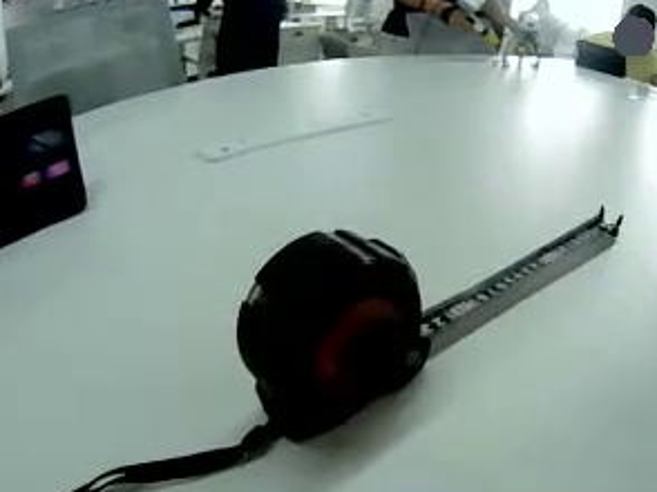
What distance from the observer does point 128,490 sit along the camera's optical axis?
193mm

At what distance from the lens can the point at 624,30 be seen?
1.680m

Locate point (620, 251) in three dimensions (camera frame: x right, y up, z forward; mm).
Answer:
(253, 2, 360)

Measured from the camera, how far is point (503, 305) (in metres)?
0.287

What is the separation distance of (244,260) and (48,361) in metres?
0.167

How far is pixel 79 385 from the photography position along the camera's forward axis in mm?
256

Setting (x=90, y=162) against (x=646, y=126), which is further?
(x=646, y=126)

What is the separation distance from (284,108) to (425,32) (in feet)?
3.324

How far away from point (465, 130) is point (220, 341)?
1.715 ft

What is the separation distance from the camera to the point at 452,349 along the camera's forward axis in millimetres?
264

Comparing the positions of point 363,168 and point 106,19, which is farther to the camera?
point 106,19

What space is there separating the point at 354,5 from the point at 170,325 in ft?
20.154

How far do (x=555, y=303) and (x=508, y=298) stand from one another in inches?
1.50

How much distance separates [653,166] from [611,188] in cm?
18.8

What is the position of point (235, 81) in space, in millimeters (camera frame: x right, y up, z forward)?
(-235, 390, 1074)

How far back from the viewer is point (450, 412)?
0.733 feet

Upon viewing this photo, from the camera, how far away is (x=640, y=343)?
0.255 metres

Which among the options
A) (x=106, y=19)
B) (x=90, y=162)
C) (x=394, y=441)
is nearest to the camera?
(x=394, y=441)

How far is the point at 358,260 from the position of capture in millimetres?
191

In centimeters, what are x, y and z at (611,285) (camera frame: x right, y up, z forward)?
(21.3, -2.5, 31.4)

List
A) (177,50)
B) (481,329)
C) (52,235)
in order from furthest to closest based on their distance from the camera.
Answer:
1. (177,50)
2. (52,235)
3. (481,329)

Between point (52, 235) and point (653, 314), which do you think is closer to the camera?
point (653, 314)

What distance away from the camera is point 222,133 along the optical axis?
677 mm
